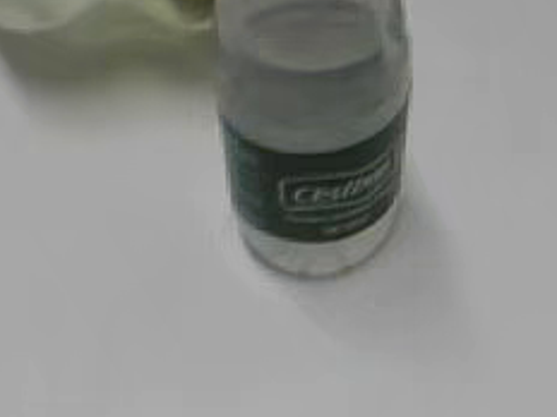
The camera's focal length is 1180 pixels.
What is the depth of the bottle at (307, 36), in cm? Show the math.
Real size ≈ 5.5 cm
Edge pixels: (220, 41), (407, 32)
Size in the image = sqrt((407 - 220)^2 + (41 - 32)^2) = 187 px
Depth = focal length * real size / size in the image = 1180 * 5.5 / 187 = 34.7 cm
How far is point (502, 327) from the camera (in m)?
0.419
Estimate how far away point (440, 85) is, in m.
0.474
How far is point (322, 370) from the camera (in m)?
0.409
